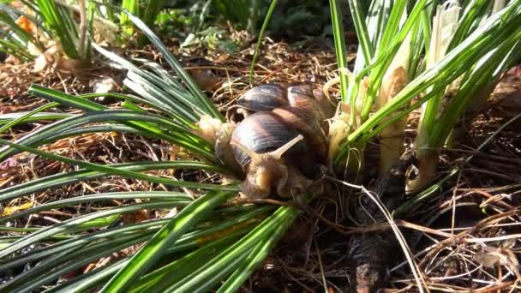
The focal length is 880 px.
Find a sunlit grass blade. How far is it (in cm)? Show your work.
Location: (179, 70)
Edges: (129, 14), (221, 120)
Size in pixels = sqrt((221 - 129)^2 + (120 - 14)^2) = 140 px
Real size ≈ 8.5 cm
Depth = focal length * real size / size in pixels = 880 * 8.5 / 140 = 53.4 cm
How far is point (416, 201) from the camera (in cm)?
49.4
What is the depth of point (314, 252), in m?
0.49
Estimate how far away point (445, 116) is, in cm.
49.2
